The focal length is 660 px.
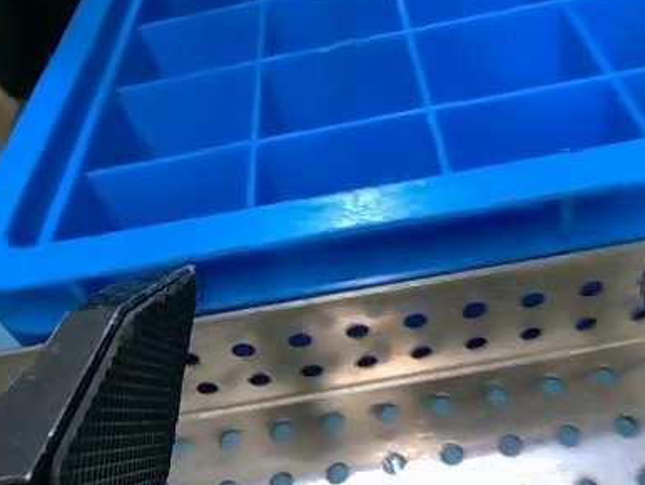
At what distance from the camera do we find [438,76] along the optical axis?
24.2cm

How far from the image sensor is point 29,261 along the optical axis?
164 mm

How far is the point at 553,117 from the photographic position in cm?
20.1

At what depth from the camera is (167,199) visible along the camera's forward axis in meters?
0.218

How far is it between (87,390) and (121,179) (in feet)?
0.504

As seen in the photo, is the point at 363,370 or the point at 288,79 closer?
the point at 363,370

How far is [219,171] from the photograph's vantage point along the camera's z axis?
211 mm

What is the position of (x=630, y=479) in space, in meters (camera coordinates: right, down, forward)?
(0.073, 0.056, 0.153)

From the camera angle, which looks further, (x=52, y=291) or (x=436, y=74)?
(x=436, y=74)

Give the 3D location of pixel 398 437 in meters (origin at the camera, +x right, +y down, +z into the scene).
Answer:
(0.020, 0.051, 0.172)

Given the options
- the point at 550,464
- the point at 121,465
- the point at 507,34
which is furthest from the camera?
the point at 507,34

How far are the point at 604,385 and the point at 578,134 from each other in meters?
0.080

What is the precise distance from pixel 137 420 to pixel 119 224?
0.154m

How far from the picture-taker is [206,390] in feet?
0.595

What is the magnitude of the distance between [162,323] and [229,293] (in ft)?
0.239

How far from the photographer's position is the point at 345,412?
179 millimetres

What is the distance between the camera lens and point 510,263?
15.7 cm

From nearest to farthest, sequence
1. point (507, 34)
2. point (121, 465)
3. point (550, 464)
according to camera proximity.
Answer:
point (121, 465)
point (550, 464)
point (507, 34)

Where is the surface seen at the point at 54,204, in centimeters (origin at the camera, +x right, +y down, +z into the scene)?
(-8.0, -1.1, 19.8)

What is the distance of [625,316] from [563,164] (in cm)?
4.9

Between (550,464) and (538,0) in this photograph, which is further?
(538,0)

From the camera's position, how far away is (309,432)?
0.582 ft
